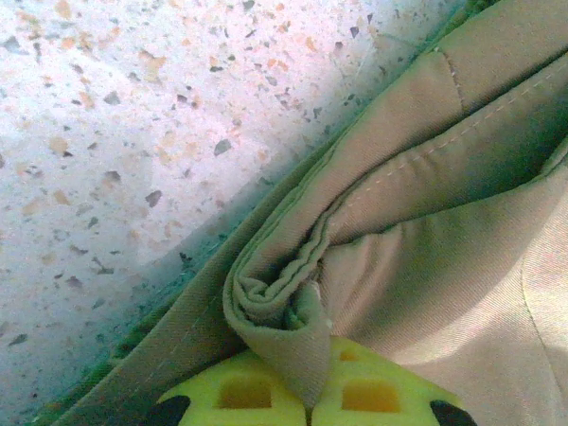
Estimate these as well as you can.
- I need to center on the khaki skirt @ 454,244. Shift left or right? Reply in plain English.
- Easy: right.
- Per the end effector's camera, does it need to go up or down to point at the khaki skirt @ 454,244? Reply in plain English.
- Camera frame says up.
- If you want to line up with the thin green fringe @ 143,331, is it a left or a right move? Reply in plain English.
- For the thin green fringe @ 143,331, it's left.
